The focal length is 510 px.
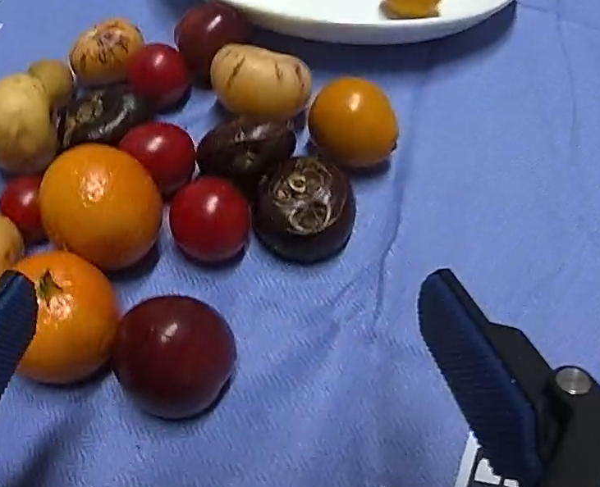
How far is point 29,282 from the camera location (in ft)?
0.337

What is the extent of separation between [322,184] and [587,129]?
0.162m

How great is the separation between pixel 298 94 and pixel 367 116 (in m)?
0.033

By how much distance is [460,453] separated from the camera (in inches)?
6.28

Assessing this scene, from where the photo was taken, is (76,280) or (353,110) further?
(353,110)

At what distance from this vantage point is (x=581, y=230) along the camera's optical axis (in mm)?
207

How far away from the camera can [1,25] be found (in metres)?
0.278

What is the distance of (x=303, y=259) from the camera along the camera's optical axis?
0.634 feet

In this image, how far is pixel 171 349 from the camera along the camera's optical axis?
5.69 inches

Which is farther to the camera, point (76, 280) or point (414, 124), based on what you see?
point (414, 124)

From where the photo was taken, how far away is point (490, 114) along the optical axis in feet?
0.797

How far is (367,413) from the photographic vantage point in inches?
6.58

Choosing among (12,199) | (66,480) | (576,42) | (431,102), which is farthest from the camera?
(576,42)

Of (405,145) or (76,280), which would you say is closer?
(76,280)

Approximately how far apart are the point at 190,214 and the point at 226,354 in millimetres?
56

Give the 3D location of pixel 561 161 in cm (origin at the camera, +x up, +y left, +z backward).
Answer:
(3.5, -13.3, -22.8)

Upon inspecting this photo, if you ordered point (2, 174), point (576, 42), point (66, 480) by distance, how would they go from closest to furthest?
point (66, 480)
point (2, 174)
point (576, 42)

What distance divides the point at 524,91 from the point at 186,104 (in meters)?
0.184

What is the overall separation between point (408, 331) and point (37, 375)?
0.426 ft

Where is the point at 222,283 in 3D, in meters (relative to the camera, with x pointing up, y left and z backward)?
(-0.016, 0.029, -0.192)

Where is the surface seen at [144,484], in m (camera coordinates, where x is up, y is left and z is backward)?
(-0.082, 0.047, -0.148)

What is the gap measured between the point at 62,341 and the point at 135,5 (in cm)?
23.8

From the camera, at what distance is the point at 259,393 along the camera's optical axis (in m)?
0.169
